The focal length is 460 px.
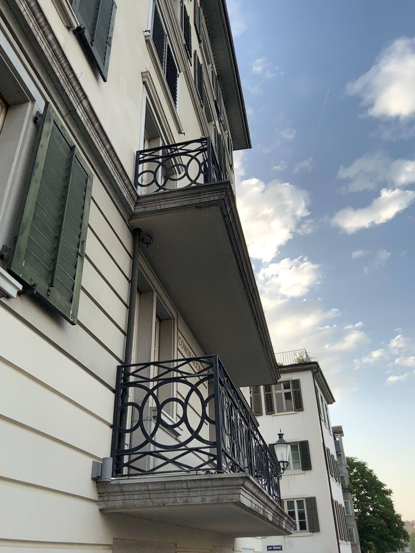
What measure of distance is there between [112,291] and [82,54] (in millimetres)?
2250

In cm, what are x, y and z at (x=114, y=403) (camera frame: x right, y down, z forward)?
(-75, 104, 371)

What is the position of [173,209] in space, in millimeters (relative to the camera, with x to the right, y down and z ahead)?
(-346, -640, 4508)

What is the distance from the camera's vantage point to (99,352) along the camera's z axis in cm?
361

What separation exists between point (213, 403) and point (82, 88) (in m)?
2.73

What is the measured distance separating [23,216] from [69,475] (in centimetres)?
162

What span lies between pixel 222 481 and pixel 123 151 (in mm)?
3403

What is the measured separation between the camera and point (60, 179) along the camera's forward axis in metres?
3.16

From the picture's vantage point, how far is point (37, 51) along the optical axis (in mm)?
3123

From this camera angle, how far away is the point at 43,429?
266 cm

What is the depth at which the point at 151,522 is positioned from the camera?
4.08m

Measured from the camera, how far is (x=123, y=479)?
317 centimetres

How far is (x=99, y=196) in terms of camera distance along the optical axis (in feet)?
13.0

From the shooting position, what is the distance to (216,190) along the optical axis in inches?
177

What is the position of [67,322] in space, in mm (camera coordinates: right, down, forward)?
(-941, 312, 3076)

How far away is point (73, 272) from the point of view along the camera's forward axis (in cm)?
317

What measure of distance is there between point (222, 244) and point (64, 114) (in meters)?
2.18

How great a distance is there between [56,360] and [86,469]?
2.63 feet
